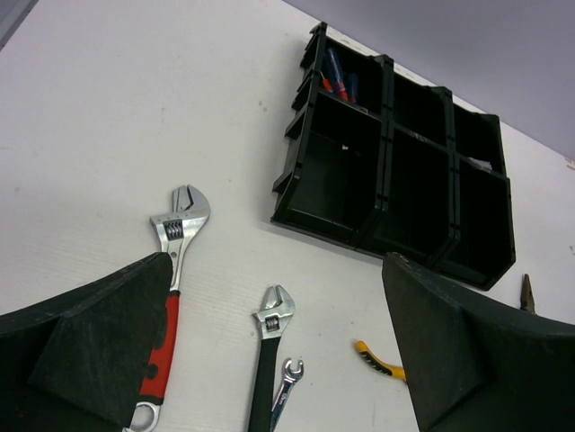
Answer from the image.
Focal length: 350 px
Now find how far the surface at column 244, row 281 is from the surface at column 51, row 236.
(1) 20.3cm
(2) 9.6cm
1
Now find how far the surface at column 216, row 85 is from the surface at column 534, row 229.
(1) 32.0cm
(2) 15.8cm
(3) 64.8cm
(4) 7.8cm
3
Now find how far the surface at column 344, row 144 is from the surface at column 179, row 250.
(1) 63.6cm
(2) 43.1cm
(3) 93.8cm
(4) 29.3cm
4
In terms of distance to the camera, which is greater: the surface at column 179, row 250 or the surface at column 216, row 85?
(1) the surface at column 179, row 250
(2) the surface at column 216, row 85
2
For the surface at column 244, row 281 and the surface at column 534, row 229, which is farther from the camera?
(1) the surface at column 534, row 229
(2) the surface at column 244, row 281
1
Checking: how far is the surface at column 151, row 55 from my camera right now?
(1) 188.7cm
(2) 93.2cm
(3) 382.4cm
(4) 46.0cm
4
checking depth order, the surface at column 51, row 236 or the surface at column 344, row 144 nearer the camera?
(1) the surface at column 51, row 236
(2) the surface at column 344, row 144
1
